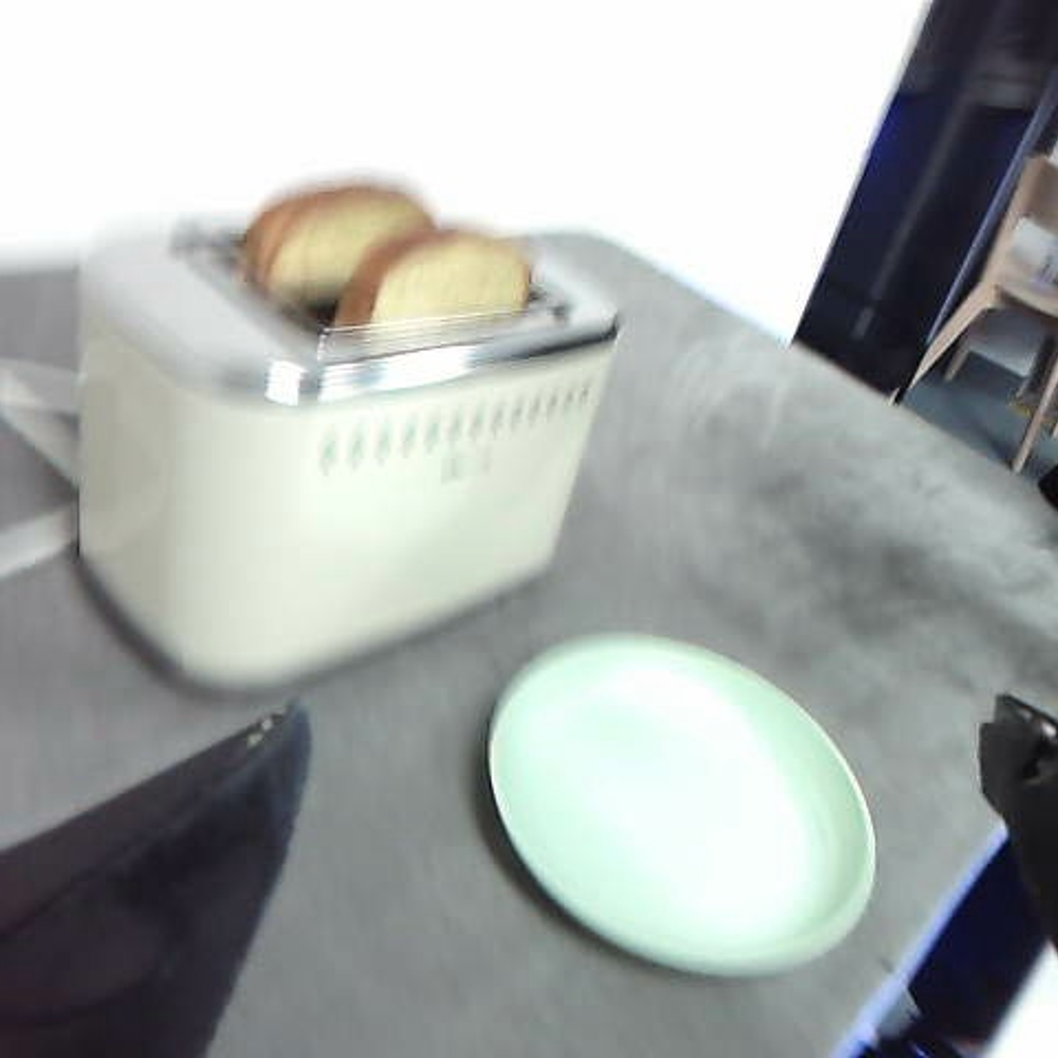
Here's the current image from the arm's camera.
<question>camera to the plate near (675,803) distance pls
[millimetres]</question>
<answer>about 504 millimetres</answer>
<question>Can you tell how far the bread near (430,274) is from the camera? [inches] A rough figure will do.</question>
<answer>about 18 inches</answer>
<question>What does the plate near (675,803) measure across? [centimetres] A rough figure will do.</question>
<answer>about 20 centimetres</answer>
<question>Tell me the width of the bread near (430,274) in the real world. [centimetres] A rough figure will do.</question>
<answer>about 4 centimetres</answer>
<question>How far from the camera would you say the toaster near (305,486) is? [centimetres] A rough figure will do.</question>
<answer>about 43 centimetres</answer>
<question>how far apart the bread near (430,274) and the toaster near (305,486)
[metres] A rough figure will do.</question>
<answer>about 0.11 metres</answer>
